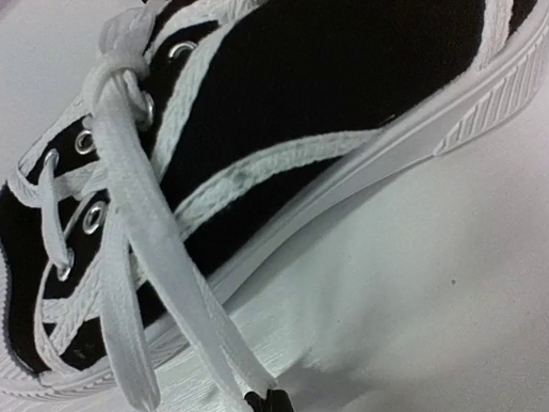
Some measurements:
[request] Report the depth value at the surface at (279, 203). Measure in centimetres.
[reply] Approx. 7.0 cm
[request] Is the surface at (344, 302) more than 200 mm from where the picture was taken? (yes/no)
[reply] No
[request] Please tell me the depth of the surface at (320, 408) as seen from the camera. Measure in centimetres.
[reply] Approx. 9.8 cm
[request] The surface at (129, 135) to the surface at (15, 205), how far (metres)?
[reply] Approx. 0.071 m
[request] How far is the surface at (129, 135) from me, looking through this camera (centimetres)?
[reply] Approx. 6.5 cm
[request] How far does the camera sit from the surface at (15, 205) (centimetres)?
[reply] Approx. 10.2 cm
